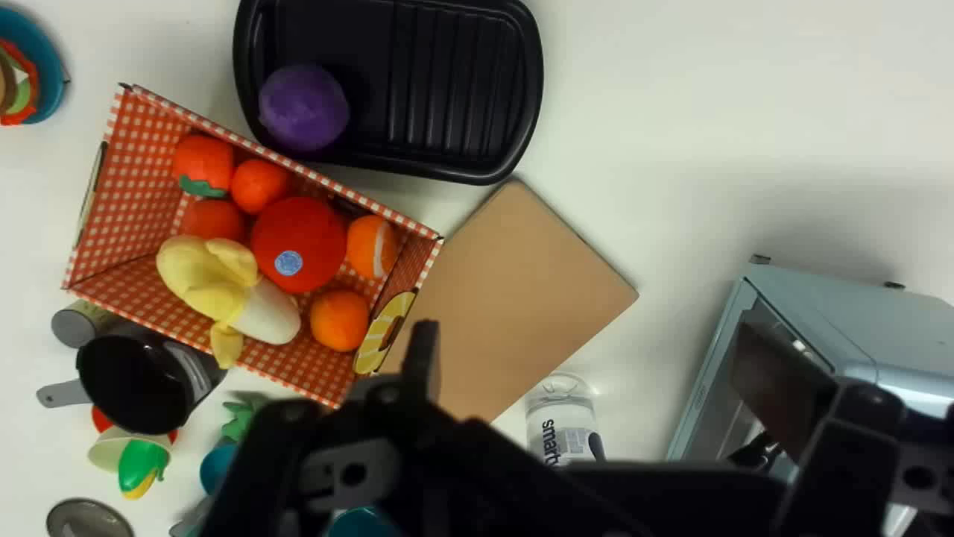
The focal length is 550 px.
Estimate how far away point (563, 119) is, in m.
0.482
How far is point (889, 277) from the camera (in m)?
0.525
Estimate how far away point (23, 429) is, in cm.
65.8
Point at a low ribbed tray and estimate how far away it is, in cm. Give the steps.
Location: (447, 83)
Endpoints: (238, 92), (542, 92)
Size in pixels = 542 - 238 = 304 px
Physical size ≈ 25.7 cm
Distance from the camera = focal length · physical size / size in pixels = 550 · 25.7 / 304 = 46.5 cm
